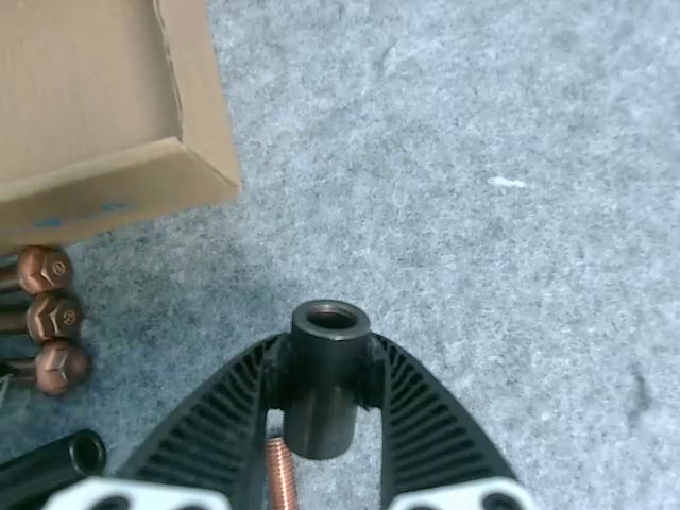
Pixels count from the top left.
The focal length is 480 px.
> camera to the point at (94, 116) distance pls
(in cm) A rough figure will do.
The depth is 19 cm.
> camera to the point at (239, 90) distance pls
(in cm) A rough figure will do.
The depth is 19 cm.
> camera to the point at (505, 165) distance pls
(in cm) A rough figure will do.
The depth is 18 cm.
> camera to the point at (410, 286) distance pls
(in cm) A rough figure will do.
The depth is 18 cm.
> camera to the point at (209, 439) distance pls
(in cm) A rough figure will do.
The depth is 9 cm.
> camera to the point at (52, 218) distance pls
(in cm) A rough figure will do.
The depth is 16 cm.
